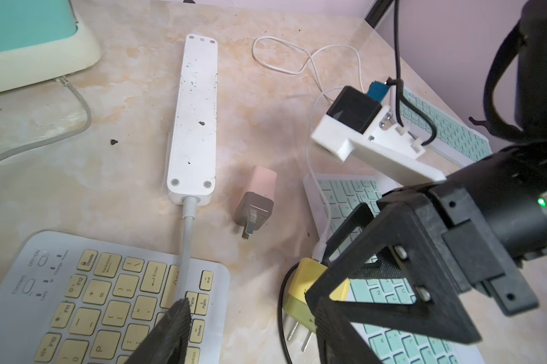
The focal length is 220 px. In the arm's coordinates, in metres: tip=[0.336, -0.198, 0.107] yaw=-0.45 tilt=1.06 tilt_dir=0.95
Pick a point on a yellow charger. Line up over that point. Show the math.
Yellow charger: at (310, 270)
Going straight down, the gripper lands at: (215, 323)
Error right in the picture: about 0.072 m
Error up in the picture: about 0.036 m
Picture right, in the arm's axes = (cos(yaw), sin(yaw)) = (cos(-0.45), sin(-0.45)) = (0.900, -0.435)
Picture up, in the arm's axes = (-sin(yaw), cos(yaw)) = (0.435, 0.900)
Move = error right * picture right + error up * picture up = 0.072 * (0.900, -0.435) + 0.036 * (0.435, 0.900) = (0.080, 0.001) m
Target = tip + move = (0.336, -0.198) + (0.080, 0.001) = (0.416, -0.197) m
Distance to move = sqrt(0.080^2 + 0.001^2) = 0.080 m
Lined up before moving (within 0.02 m)? 0.080 >= 0.02, so no
